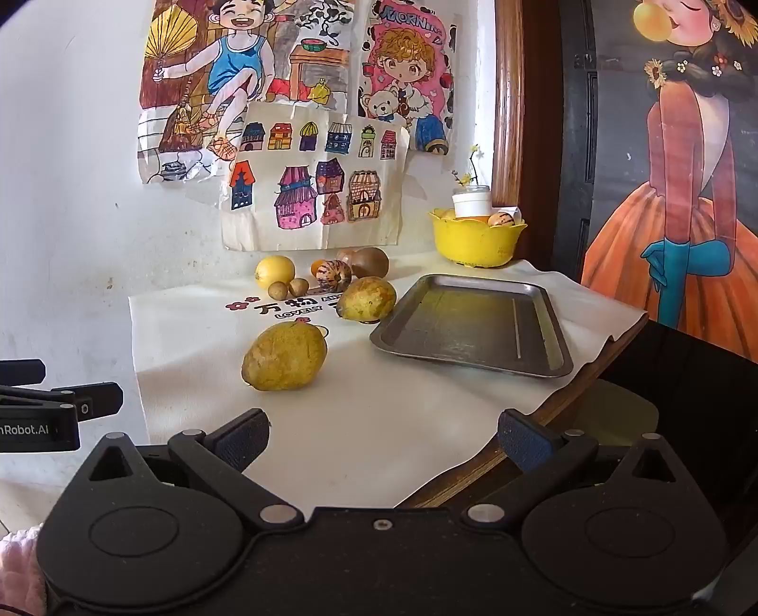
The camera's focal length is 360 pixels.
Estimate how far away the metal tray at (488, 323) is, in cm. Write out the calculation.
True size ≈ 20.5 cm
Edge pixels: (393, 310), (562, 334)
Size in pixels = sqrt((562 - 393)^2 + (334 - 310)^2) = 171 px
Depth = focal length * true size / size in pixels = 360 * 20.5 / 171 = 43.2 cm
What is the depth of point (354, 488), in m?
0.198
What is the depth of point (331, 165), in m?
0.599
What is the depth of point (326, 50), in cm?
50.0
